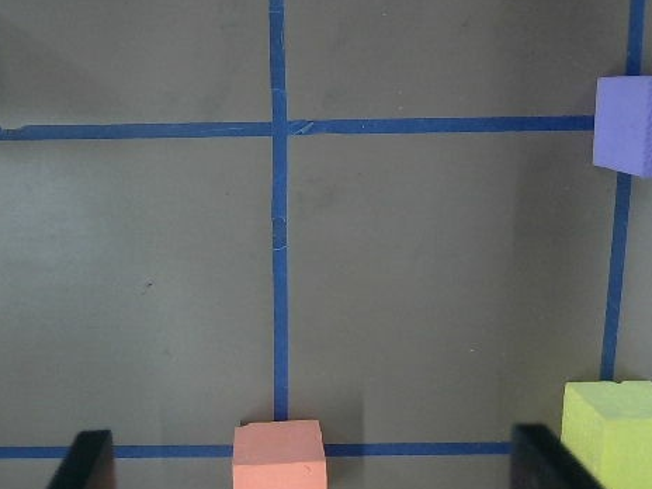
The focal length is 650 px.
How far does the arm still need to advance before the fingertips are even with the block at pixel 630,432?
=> 249mm or so.
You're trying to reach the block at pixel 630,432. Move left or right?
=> Going by the photo, right.
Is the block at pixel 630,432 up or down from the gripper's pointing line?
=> It's down.
